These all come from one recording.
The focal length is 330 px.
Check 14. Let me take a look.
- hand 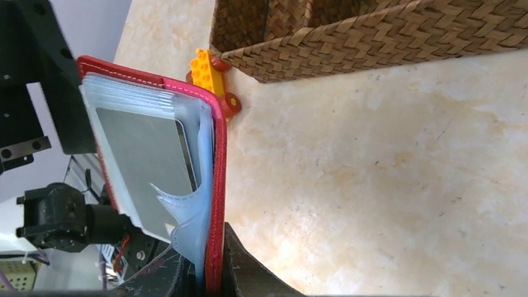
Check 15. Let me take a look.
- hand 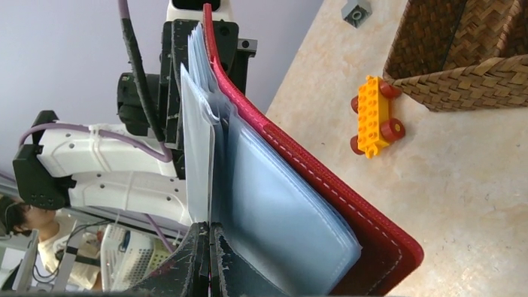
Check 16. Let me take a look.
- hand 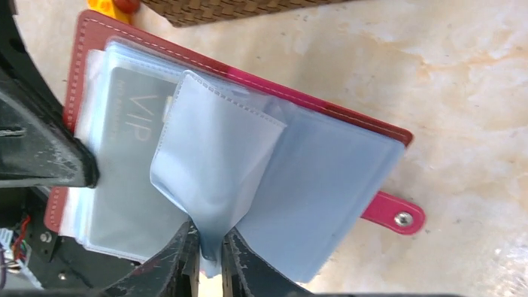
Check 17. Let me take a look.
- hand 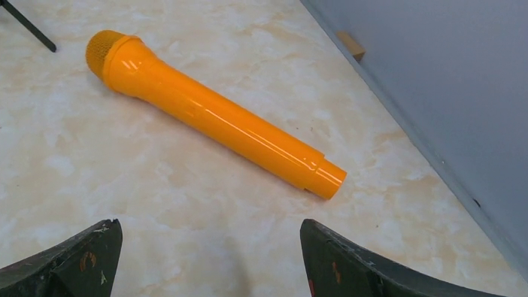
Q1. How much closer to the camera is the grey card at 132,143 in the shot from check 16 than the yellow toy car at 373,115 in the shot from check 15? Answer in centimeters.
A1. 27.1 cm

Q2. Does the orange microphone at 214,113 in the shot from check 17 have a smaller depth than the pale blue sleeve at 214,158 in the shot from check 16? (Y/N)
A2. N

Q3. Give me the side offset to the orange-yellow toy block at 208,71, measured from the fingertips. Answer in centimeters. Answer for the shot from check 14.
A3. 0.6 cm left

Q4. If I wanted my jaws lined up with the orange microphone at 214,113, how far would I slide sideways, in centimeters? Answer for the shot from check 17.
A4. 0.2 cm right

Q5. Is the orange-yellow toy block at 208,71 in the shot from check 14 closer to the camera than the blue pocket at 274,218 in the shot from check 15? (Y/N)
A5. N

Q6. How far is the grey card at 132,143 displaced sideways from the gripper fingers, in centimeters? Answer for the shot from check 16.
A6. 3.0 cm left

